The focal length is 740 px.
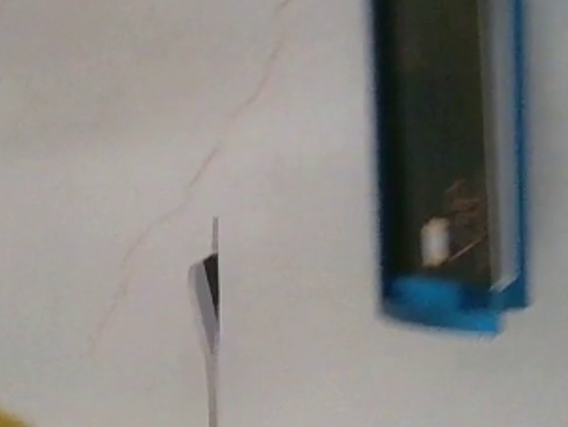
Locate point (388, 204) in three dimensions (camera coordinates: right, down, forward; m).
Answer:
(0.030, -0.002, 0.219)

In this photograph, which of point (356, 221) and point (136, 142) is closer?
point (356, 221)

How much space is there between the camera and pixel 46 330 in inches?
12.01

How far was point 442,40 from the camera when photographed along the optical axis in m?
0.198

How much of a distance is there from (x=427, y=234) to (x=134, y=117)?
13.0cm

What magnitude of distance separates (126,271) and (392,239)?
0.116 meters

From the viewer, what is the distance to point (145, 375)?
0.934 feet

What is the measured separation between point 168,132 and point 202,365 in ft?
0.289

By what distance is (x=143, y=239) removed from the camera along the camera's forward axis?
0.928ft

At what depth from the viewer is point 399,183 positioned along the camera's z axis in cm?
21.5

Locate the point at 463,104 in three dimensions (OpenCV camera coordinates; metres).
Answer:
(0.044, -0.026, 0.193)

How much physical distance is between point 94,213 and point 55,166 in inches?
1.07

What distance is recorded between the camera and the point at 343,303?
0.251 meters

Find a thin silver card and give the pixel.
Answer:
(213, 395)

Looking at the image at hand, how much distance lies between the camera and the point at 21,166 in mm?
306

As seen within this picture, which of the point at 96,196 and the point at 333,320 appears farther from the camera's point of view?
the point at 96,196

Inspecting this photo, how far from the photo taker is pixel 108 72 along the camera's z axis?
287 millimetres

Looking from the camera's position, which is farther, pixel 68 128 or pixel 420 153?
pixel 68 128
